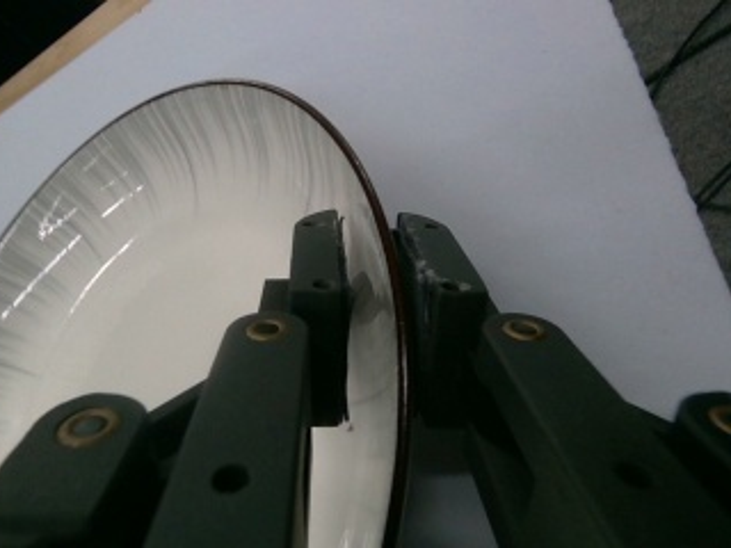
### Please tell me the depth of pixel 215,167 as seen from the camera. (in m)
0.141 m

### how far is pixel 588,277 from the plate seen at 140,297 in real life
(in m)
0.129 m

### Camera distance of the plate seen at 140,297 (m)?
0.155 m

